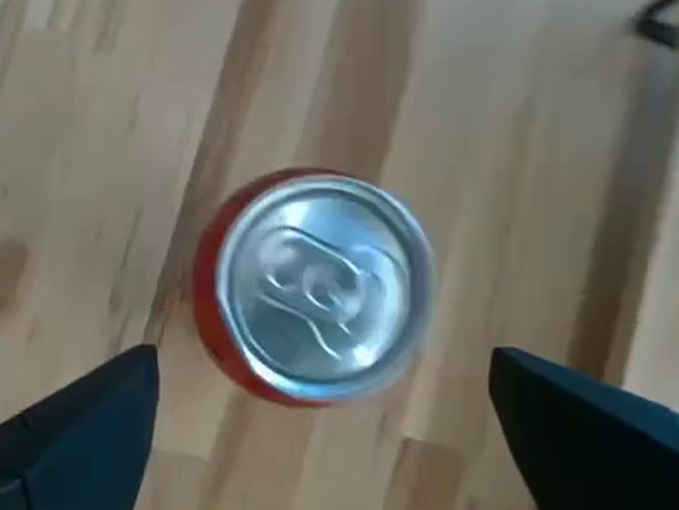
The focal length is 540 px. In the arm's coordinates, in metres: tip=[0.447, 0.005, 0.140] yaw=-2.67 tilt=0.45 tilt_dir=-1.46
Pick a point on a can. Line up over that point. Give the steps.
Can: pixel (315, 264)
Spot straight below the gripper: (316, 360)
Offset right in the picture ≈ 0.000 m
Offset up in the picture ≈ 0.024 m
Picture right, in the arm's axes = (cos(yaw), sin(yaw)) = (cos(-2.67), sin(-2.67)) = (-0.891, -0.454)
Picture up, in the arm's axes = (-sin(yaw), cos(yaw)) = (0.454, -0.891)
Move = offset right × picture right + offset up × picture up = 0.000 × (-0.891, -0.454) + 0.024 × (0.454, -0.891) = (0.011, -0.021) m
Goal = tip + move = (0.447, 0.005) + (0.011, -0.021) = (0.458, -0.016) m
Distance to move = √(0.011² + (-0.021)²) = 0.024 m
Lined up already (within 0.02 m)? 0.024 ≥ 0.02, so no
